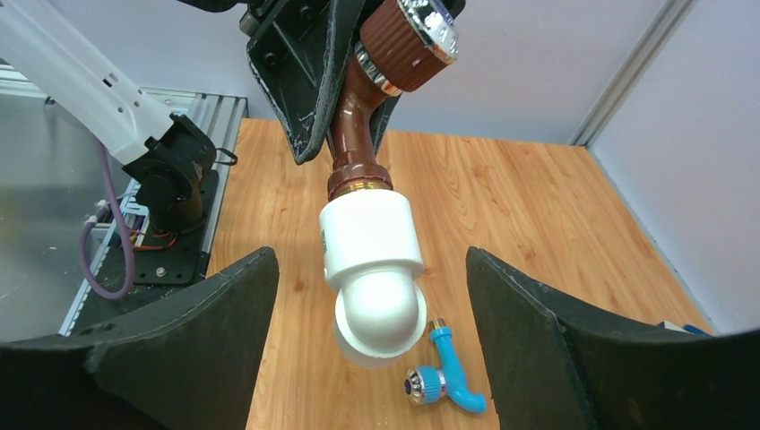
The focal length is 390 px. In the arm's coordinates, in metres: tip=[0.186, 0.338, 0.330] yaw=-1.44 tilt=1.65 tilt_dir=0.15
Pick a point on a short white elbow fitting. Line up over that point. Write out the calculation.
Short white elbow fitting: at (370, 245)
Going straight down, the gripper lands at: (360, 259)
Error right in the picture ≈ 0.001 m
Error up in the picture ≈ -0.007 m (measured in the arm's xy plane; from this camera angle, the point appears above the landing spot)
Picture right, in the arm's axes = (cos(yaw), sin(yaw)) = (cos(-1.44), sin(-1.44)) = (0.130, -0.991)
Picture up, in the arm's axes = (-sin(yaw), cos(yaw)) = (0.991, 0.130)
Move = error right × picture right + error up × picture up = 0.001 × (0.130, -0.991) + (-0.007) × (0.991, 0.130) = (-0.007, -0.002) m
Target = tip + move = (0.186, 0.338) + (-0.007, -0.002) = (0.179, 0.336) m
Distance to move = √((-0.007)² + (-0.002)²) = 0.007 m
Lined up already (within 0.02 m)? 0.007 < 0.02, so yes
